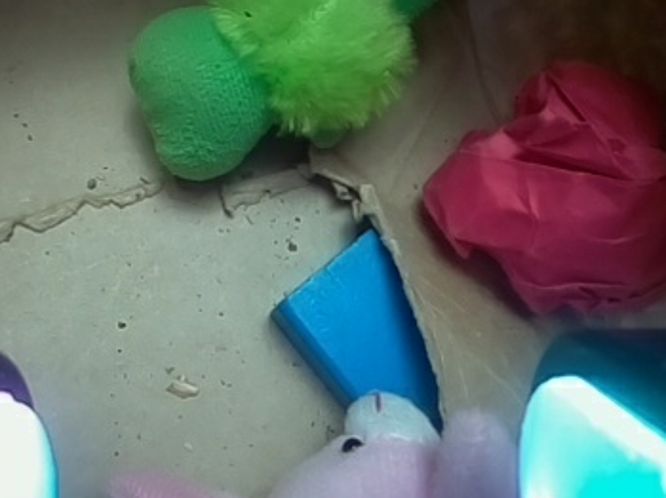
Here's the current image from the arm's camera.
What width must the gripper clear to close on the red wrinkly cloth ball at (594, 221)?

43 mm

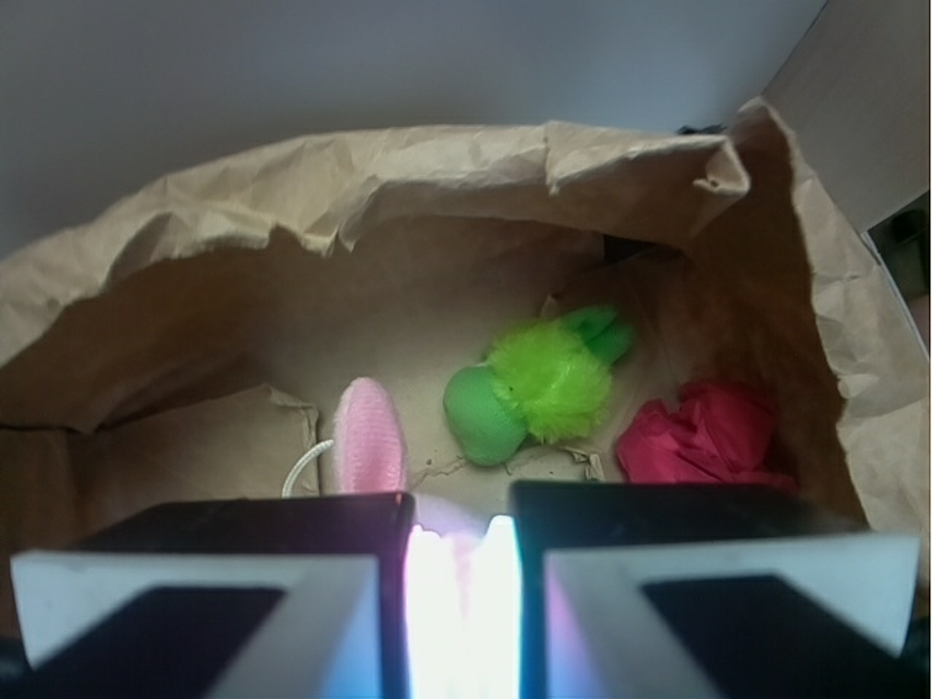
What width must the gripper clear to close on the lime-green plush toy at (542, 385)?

42 mm

